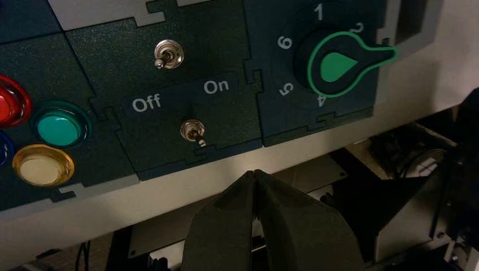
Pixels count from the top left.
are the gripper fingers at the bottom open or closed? The fingers look closed, with their tips together.
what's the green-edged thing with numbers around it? It's a rotary selector knob.
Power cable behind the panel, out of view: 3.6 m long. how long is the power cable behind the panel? The power cable is 3.6 m long.
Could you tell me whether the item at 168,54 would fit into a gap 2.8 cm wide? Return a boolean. True
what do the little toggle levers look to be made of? They look like shiny metal.
